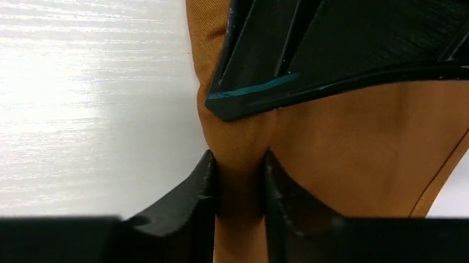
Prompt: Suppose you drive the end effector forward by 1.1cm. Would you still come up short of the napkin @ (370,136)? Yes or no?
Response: Yes.

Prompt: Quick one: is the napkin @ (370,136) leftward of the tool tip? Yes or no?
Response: No.

